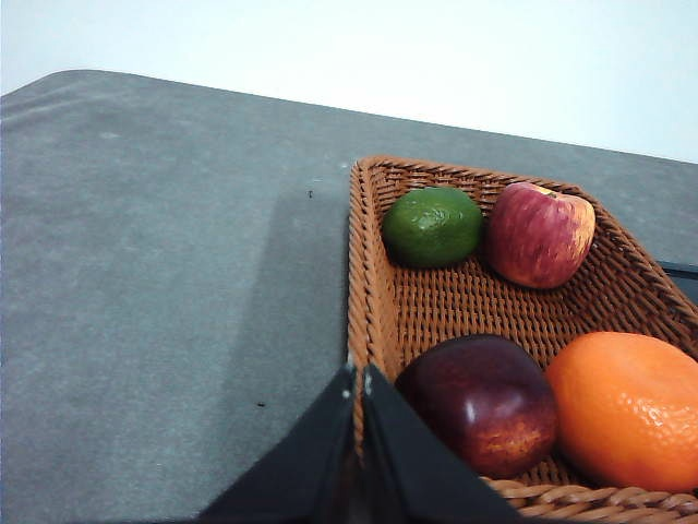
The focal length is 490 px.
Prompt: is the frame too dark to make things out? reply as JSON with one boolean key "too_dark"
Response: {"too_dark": false}

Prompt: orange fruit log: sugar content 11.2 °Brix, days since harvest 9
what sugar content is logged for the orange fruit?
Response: The logged sugar content is 11.2 °Brix.

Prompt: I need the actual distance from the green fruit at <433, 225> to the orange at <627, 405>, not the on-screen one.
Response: 16.4cm

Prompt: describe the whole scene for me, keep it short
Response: A brown woven basket sits on a grey surface and holds four pieces of fruit: a green one, a red-and-yellow one, a dark red one and an orange one. Dark gripper fingers poke in at the bottom of the frame. The left side of the surface is mostly empty, and the background is pale.

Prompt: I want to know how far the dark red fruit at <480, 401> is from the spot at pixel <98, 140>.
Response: 46.1cm

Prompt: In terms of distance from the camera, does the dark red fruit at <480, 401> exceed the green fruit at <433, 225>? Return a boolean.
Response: false

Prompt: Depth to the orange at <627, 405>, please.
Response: 20.6cm

